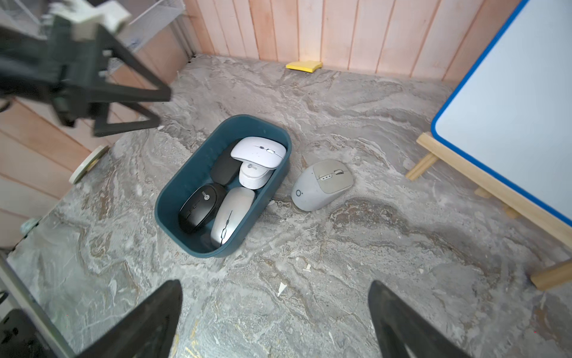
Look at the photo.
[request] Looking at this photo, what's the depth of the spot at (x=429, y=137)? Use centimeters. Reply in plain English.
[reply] Close to 27.9 centimeters.
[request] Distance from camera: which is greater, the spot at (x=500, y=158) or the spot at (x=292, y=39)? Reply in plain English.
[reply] That would be the spot at (x=292, y=39).
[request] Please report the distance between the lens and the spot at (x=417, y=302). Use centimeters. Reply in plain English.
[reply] It's roughly 26.4 centimeters from the lens.
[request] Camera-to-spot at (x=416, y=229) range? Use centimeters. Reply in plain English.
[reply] The spot at (x=416, y=229) sits about 30.5 centimeters away.
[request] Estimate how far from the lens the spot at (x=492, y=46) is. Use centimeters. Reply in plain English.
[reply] Close to 21.8 centimeters.
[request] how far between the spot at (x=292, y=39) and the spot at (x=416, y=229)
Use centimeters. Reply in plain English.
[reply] About 50.2 centimeters.
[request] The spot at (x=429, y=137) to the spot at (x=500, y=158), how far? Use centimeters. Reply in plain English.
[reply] Close to 7.4 centimeters.
